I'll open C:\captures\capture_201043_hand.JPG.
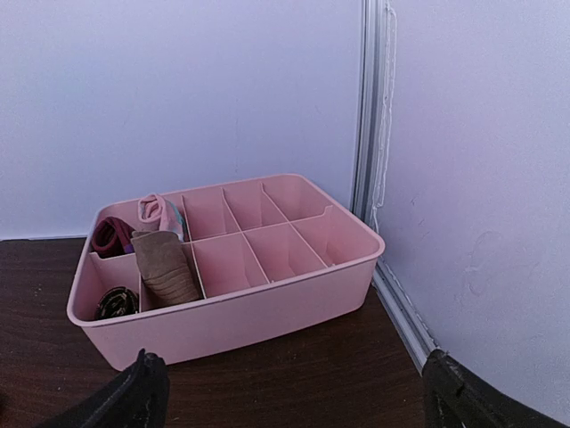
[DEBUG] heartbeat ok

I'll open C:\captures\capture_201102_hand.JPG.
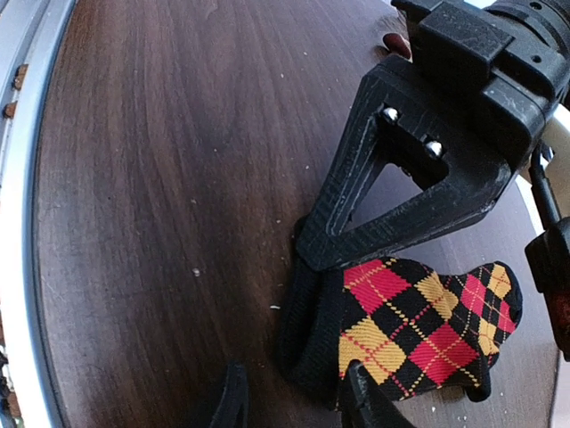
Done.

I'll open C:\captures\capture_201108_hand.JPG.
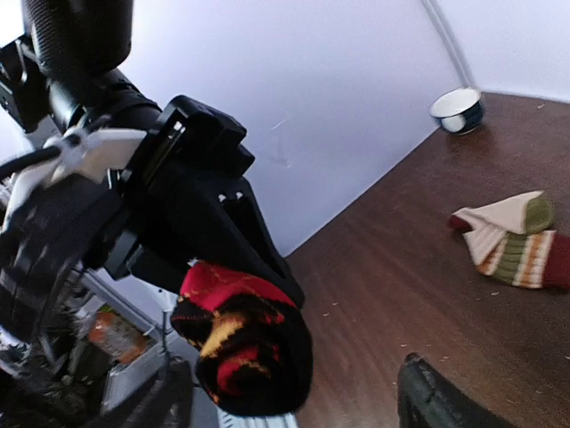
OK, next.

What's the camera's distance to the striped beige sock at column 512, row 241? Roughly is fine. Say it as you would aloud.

Three hundred eight millimetres.

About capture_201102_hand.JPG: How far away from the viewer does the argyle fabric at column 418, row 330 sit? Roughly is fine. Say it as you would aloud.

One hundred forty-five millimetres.

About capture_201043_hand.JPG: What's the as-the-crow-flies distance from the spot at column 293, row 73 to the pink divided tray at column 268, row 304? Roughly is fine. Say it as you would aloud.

Three hundred thirty-nine millimetres.

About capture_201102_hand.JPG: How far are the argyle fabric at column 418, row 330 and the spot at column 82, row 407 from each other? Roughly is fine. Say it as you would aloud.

One hundred fifty-seven millimetres.

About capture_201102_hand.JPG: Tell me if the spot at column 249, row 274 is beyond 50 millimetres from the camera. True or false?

True.

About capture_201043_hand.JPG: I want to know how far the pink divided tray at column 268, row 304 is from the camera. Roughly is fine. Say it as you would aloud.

Two hundred fifty millimetres.

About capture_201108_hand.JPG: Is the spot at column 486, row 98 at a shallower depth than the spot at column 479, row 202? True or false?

False.

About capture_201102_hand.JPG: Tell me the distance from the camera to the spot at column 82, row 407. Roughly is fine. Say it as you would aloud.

Sixty-three millimetres.

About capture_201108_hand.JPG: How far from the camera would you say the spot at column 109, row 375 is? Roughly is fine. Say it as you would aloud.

Seven hundred fifteen millimetres.

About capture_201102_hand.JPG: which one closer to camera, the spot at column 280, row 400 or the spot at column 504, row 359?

The spot at column 280, row 400.

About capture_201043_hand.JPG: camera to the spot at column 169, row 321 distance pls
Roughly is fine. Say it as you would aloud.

Two hundred seventeen millimetres.

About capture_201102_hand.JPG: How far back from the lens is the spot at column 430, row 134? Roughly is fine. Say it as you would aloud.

Ninety-one millimetres.

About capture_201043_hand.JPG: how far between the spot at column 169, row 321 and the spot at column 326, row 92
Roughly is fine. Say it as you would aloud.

Three hundred ninety millimetres.

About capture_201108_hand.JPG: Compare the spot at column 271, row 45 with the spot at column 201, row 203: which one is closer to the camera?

The spot at column 201, row 203.

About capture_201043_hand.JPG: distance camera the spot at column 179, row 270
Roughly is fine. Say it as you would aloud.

Two hundred sixty-eight millimetres.

